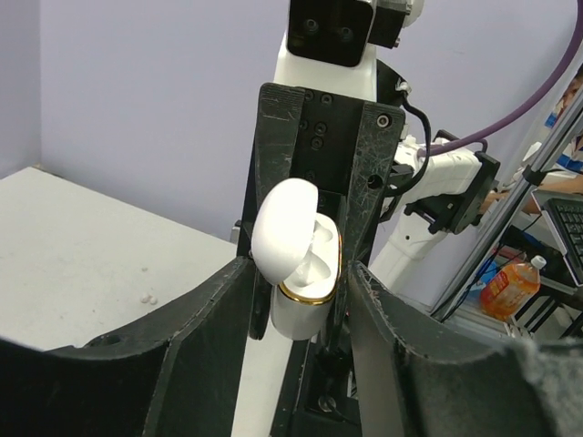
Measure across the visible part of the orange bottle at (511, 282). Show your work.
Real size ≈ 9.7 cm
Opposite edges: (500, 271), (527, 298)
Apparent size = √((527 - 500)² + (298 - 271)²) = 38 px
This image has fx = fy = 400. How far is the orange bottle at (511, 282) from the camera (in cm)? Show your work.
Depth = focal length × real size / apparent size = 400 × 9.7 / 38 = 102.1 cm
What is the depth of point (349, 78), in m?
0.214
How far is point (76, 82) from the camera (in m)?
0.846
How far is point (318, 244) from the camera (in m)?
0.150
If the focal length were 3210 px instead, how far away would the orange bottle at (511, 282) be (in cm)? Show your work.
Depth = focal length × real size / apparent size = 3210 × 9.7 / 38 = 819.4 cm
